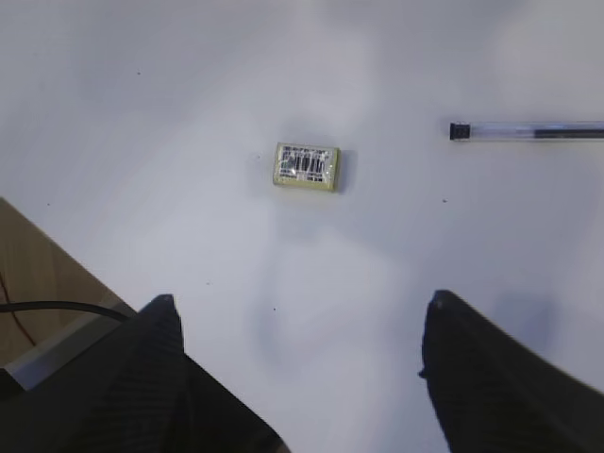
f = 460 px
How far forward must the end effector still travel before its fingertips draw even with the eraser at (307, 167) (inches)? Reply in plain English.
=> Along where the gripper points, the separation between its tips and the eraser at (307, 167) is 4.6in.
